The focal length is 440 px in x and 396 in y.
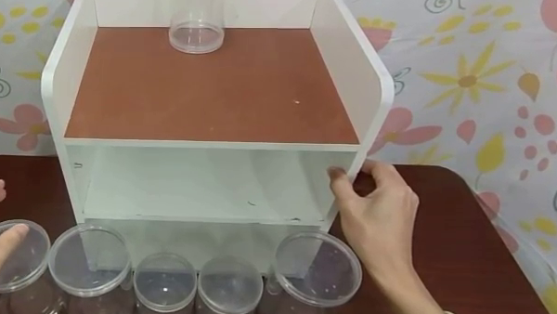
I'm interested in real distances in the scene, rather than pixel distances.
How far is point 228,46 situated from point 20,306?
20.20 inches

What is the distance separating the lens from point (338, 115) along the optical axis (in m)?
0.51

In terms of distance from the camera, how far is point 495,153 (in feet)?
2.89

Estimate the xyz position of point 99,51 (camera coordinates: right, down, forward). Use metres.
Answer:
(-0.231, -0.154, 0.538)

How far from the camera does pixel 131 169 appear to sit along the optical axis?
581 millimetres

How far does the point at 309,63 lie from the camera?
581 mm

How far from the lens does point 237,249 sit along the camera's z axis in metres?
0.69

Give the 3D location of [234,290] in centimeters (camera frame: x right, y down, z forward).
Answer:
(-5.9, 19.2, 59.8)

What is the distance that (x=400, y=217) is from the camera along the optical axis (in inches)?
18.50

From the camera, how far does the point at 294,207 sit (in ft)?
1.96

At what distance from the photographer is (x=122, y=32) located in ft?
1.89

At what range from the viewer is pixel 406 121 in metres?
0.82

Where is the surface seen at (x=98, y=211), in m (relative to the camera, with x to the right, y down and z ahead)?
(-0.226, 0.080, 0.536)
